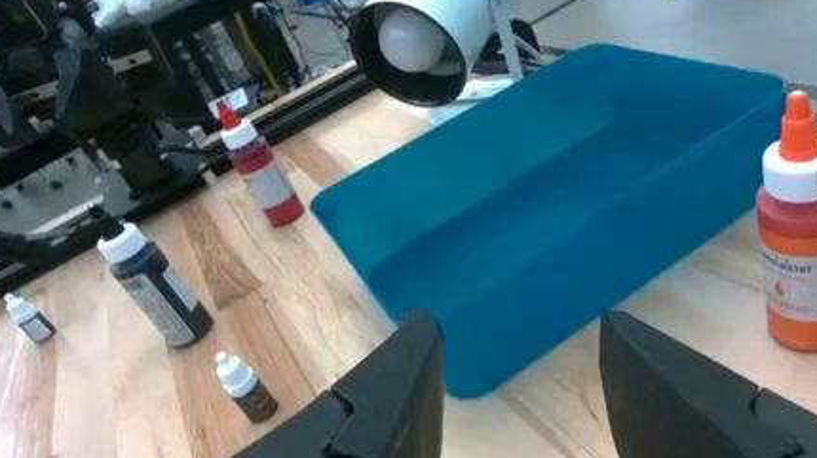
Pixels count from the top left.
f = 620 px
For the quickest grab of the orange-capped food coloring bottle near (806, 198), should the gripper parked at the right or left edge of the picture be used?
Answer:
right
In a horizontally flipped print of this photo, which half, right or left, should you tell a friend to check for the orange-capped food coloring bottle near (806, 198)?
Answer:
left
